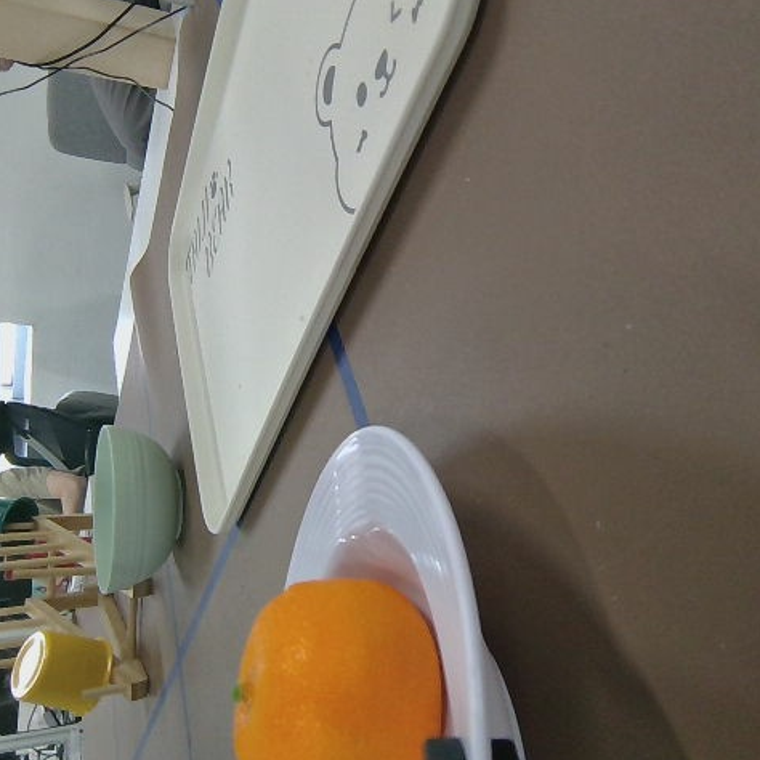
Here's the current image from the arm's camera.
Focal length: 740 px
Q1. To push the orange at pixel (339, 675) away from the yellow cup, which side of the orange at pixel (339, 675) does my hand go on, left or right, from the camera's view?
A) left B) right
A1. A

Q2. From the camera's view, is it untrue that the orange at pixel (339, 675) is not to the right of the yellow cup?
A) no B) yes
A2. B

Q3. Moving straight at a fixed speed, which of the orange at pixel (339, 675) or the yellow cup would take the camera fewer seconds to touch?
A) the orange B) the yellow cup
A3. A

Q4. In a depth map from this camera where larger values mean farther, would the orange at pixel (339, 675) have a larger value than the yellow cup?
A) no B) yes
A4. A

